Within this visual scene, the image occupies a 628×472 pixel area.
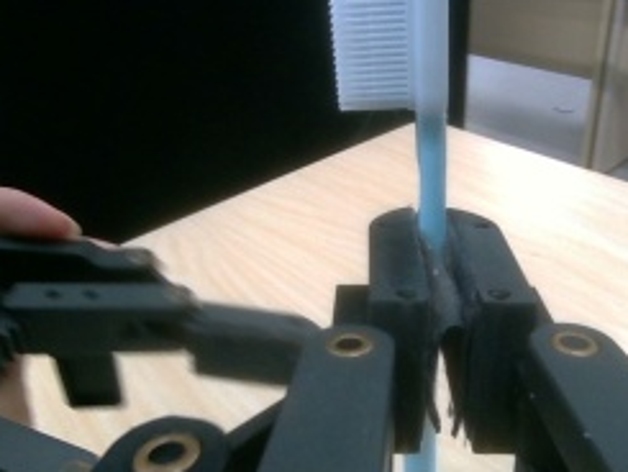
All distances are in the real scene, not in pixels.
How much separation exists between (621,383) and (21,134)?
0.89 meters

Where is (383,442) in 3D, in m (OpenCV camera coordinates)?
(0.007, 0.020, 0.055)

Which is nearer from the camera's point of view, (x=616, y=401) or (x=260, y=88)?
(x=616, y=401)

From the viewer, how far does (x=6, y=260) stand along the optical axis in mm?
174

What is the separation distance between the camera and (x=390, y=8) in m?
0.09

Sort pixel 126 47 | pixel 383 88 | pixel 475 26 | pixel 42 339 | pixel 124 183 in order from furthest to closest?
1. pixel 475 26
2. pixel 124 183
3. pixel 126 47
4. pixel 42 339
5. pixel 383 88

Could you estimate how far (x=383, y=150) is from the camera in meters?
0.60

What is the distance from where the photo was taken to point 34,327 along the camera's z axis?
16.3cm

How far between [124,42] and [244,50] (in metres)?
0.22

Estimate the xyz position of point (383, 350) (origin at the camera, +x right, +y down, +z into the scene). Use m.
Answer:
(0.009, 0.014, 0.070)

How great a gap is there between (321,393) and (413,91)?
0.167 ft

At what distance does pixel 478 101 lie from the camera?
2.41 metres

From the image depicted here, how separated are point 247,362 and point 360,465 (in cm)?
11.1

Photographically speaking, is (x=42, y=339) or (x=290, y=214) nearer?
(x=42, y=339)

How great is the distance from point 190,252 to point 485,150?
1.033 feet

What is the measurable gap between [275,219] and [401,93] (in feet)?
1.36

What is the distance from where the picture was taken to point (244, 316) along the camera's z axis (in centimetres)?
15.8

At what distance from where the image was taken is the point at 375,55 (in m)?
0.09

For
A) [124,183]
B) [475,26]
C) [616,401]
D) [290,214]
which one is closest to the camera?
[616,401]

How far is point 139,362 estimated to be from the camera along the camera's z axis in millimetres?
369

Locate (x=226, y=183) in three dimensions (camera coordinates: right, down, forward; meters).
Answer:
(-0.161, -0.101, 1.079)

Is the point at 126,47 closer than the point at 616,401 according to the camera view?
No

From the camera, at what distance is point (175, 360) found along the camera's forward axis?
1.209ft
